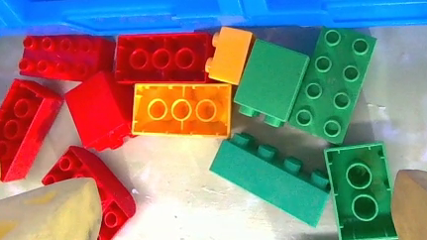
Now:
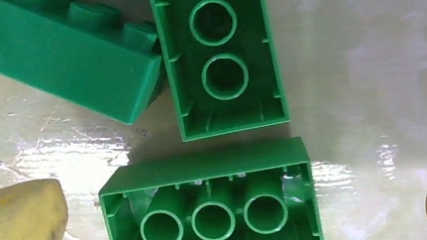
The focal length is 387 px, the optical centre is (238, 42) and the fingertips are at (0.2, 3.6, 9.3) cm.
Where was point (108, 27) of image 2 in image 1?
[300, 172]
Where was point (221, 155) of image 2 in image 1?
out of view
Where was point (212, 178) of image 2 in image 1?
out of view
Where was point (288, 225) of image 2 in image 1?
out of view
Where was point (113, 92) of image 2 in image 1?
[306, 209]
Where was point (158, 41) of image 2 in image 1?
[329, 183]
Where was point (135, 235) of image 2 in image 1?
out of view
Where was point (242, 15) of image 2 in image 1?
[374, 173]
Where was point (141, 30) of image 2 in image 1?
[320, 176]
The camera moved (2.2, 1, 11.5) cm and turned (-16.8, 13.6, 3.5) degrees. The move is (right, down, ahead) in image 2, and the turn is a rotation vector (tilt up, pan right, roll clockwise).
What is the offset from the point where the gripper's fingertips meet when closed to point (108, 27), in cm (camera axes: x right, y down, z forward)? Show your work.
Same point in image 1: (300, 172)
Lens distortion: small
With the camera's turn undone = (300, 172) rotated by (16.8, -13.6, -3.5) degrees = (210, 52)
Shift in x = 210 - 108 = 102 px
Pixels from centre = 210 - 238 = -28 px
Depth = (focal length * move right - pixels from centre * move ahead) / shift = (387 * 2.2 - (-28) * 11.5) / 102 = (851.4 - (-322)) / 102 = 1173.4 / 102 = 11.5 cm
Right of the camera = (x - centre x) * depth / focal length = (108 - 238) * 11.5 / 387 = -3.9 cm
Down from the camera = (y - centre y) * depth / focal length = (27 - 42) * 11.5 / 387 = -0.4 cm
Offset = (right, down, depth) - fingertips = (-3.9, -0.4, 11.5) - (0.2, 3.6, 9.3) = (-4.1, -4.0, 2.2) cm
Would closing now pinch that exact spot? no
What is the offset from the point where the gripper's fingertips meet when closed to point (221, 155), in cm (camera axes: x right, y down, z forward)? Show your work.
Same point in image 1: out of view, so can't triangulate
Depth ≈ 12.7 cm
Right of the camera = (x - centre x) * depth / focal length = (221 - 238) * 12.7 / 387 = -0.6 cm
Down from the camera = (y - centre y) * depth / focal length = (155 - 42) * 12.7 / 387 = 3.7 cm
Offset = (right, down, depth) - fingertips = (-0.6, 3.7, 12.7) - (0.2, 3.6, 9.3) = (-0.8, 0.1, 3.4) cm
Would closing now pinch that exact spot? no
